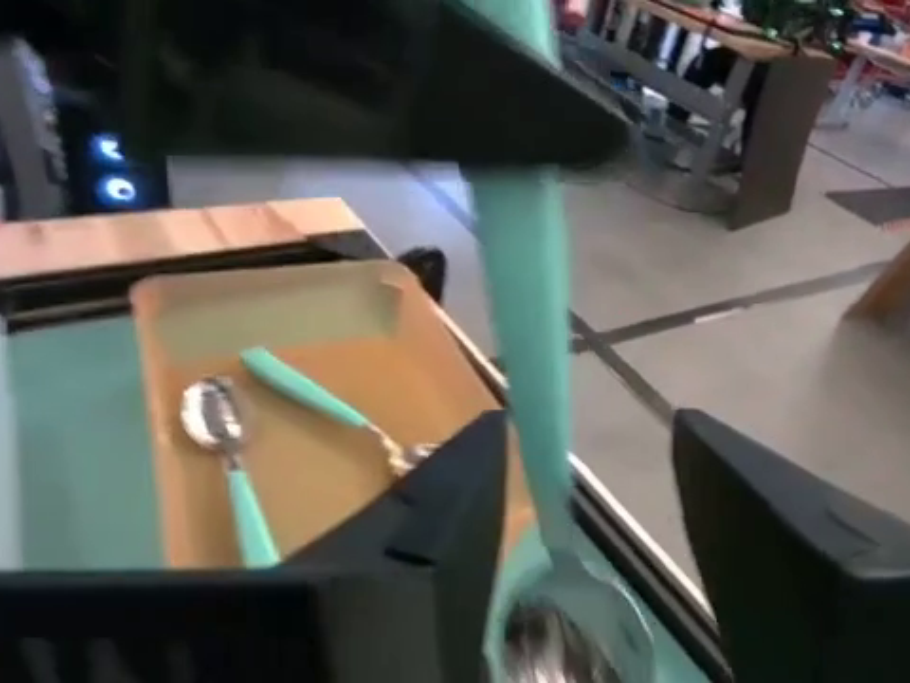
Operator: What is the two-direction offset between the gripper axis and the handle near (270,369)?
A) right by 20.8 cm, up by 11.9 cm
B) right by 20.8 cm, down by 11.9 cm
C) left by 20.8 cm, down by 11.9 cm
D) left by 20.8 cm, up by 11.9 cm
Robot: C
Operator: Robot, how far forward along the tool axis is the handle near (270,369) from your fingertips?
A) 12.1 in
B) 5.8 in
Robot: A
